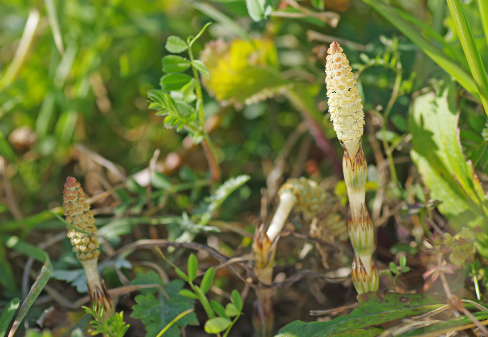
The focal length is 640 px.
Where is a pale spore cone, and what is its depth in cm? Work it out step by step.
Position in the image: (343, 98)
Opposite edges: (333, 42), (353, 155)
Size in pixels = sqrt((353 - 333)^2 + (155 - 42)^2) = 115 px
True size: about 2.9 cm
Distance from the camera = focal length * true size / size in pixels = 640 * 2.9 / 115 = 16.1 cm
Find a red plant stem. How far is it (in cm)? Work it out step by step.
Position in the image: (211, 158)
Opposite edges: (204, 135), (217, 181)
Size in pixels = sqrt((217 - 204)^2 + (181 - 135)^2) = 48 px
True size: about 1.6 cm
Distance from the camera = focal length * true size / size in pixels = 640 * 1.6 / 48 = 21.3 cm
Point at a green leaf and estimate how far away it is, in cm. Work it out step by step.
Position in the image: (33, 292)
Opposite edges: (10, 334), (50, 260)
Size in pixels = sqrt((50 - 10)^2 + (334 - 260)^2) = 84 px
True size: about 2.3 cm
Distance from the camera = focal length * true size / size in pixels = 640 * 2.3 / 84 = 17.5 cm
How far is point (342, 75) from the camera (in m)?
0.16
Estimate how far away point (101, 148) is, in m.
0.28
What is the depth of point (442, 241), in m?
0.18
